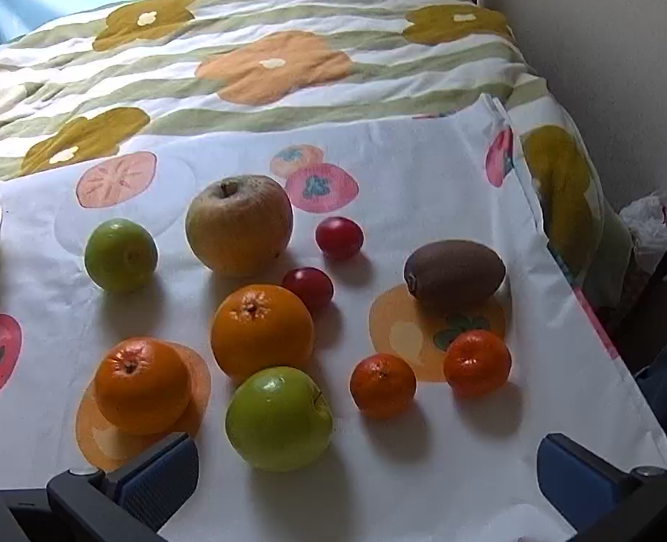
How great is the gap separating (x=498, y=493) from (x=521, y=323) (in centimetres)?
10.2

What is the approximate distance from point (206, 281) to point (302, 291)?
0.08 metres

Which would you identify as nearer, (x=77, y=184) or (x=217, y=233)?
(x=217, y=233)

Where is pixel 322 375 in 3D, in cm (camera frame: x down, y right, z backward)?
(6.3, -0.7, -31.9)

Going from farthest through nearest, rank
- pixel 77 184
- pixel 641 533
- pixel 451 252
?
1. pixel 77 184
2. pixel 451 252
3. pixel 641 533

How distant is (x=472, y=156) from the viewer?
448mm

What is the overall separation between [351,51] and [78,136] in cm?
52.4

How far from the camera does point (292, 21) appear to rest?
1061 millimetres

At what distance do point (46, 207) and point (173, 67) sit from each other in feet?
2.07

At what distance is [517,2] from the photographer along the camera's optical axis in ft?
3.85

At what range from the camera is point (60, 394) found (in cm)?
31.7

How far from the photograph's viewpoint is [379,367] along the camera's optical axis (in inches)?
11.31

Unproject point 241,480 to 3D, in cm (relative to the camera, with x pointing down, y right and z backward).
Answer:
(11.4, -5.2, -27.6)

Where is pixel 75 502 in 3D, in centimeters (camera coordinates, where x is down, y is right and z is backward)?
(3.7, -4.4, -7.5)

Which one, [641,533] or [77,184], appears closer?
[641,533]

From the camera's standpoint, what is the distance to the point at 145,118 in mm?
843

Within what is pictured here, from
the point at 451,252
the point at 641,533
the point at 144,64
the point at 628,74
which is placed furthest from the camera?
the point at 144,64

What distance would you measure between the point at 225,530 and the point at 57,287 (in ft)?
0.78

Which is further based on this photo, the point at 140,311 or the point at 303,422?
the point at 140,311

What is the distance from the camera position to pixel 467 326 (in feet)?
1.11

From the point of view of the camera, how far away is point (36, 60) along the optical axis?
43.24 inches

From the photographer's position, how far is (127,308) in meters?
0.36

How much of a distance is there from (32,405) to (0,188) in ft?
0.94
